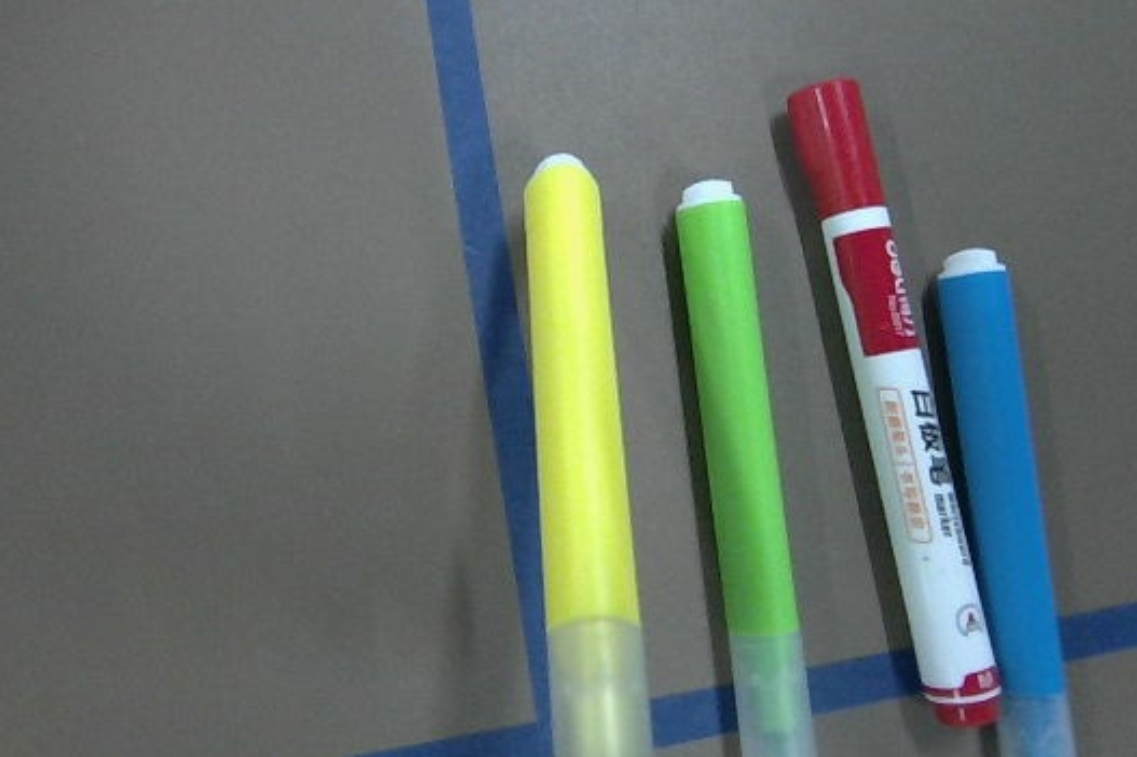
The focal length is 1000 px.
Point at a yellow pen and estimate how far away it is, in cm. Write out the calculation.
Position in the image: (579, 421)
Edges: (538, 487), (626, 479)
Size in the image = √((626 − 538)² + (487 − 479)²) = 88 px
Physical size ≈ 1.5 cm
Depth = focal length × physical size / size in the image = 1000 × 1.5 / 88 = 17.0 cm
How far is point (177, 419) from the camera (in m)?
0.21
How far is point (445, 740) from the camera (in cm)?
20.5
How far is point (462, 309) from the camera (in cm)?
22.1
